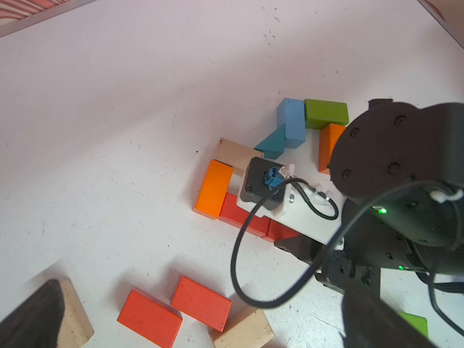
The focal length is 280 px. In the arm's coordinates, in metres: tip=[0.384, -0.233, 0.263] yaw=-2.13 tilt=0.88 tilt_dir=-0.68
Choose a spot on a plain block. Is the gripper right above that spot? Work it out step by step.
Plain block: at (195, 300)
Going straight down, the gripper lands at: (169, 273)
Offset right in the picture ≈ 0.027 m
Offset up in the picture ≈ -0.024 m
Picture right, in the arm's axes = (cos(yaw), sin(yaw)) = (cos(-2.13), sin(-2.13)) = (-0.531, -0.848)
Picture up, in the arm's axes = (-sin(yaw), cos(yaw)) = (0.848, -0.531)
Move = offset right · picture right + offset up · picture up = 0.027 · (-0.531, -0.848) + (-0.024) · (0.848, -0.531) = (-0.035, -0.010) m
Target = tip + move = (0.384, -0.233) + (-0.035, -0.010) = (0.349, -0.243) m
Length of the move = √((-0.035)² + (-0.010)²) = 0.036 m
Lined up (within 0.02 m)? 0.036 ≥ 0.02, so no
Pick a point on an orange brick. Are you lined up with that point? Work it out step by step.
Orange brick: at (220, 173)
Going straight down, the gripper lands at: (169, 273)
Offset right in the picture ≈ 0.056 m
Offset up in the picture ≈ 0.102 m
Picture right, in the arm's axes = (cos(yaw), sin(yaw)) = (cos(-2.13), sin(-2.13)) = (-0.531, -0.848)
Picture up, in the arm's axes = (-sin(yaw), cos(yaw)) = (0.848, -0.531)
Move = offset right · picture right + offset up · picture up = 0.056 · (-0.531, -0.848) + 0.102 · (0.848, -0.531) = (0.057, -0.102) m
Target = tip + move = (0.384, -0.233) + (0.057, -0.102) = (0.441, -0.335) m
Length of the move = √(0.057² + (-0.102)²) = 0.117 m
Lined up (within 0.02 m)? 0.117 ≥ 0.02, so no
